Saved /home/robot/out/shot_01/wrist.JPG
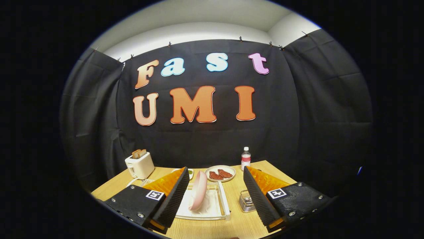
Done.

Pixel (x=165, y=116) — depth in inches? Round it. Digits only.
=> 30
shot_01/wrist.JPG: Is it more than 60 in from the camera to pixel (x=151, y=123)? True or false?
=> false
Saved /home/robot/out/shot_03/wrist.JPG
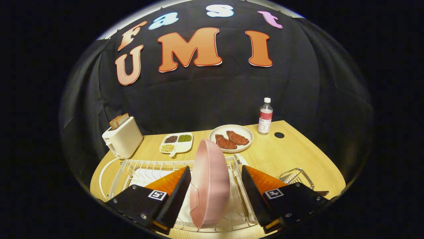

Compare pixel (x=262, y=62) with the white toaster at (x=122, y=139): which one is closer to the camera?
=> white toaster at (x=122, y=139)
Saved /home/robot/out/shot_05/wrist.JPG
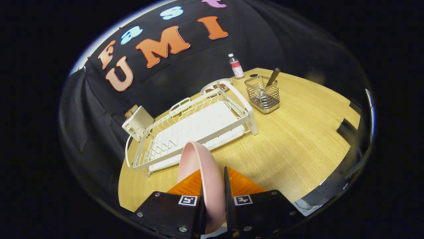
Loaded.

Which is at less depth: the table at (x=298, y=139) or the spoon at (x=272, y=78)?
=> table
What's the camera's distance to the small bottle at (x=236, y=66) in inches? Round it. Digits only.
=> 20
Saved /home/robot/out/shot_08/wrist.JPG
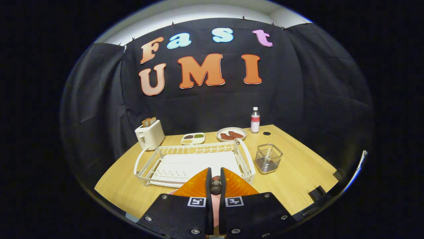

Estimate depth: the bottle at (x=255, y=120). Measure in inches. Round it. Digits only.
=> 25
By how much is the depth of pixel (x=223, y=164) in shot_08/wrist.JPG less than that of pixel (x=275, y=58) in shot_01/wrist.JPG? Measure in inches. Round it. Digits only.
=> 12
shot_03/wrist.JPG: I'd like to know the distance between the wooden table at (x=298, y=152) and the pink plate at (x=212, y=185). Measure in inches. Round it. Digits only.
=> 16
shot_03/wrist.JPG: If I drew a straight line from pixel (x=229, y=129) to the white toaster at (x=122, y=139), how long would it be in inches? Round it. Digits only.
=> 20
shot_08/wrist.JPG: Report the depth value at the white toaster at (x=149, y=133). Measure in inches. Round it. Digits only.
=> 21
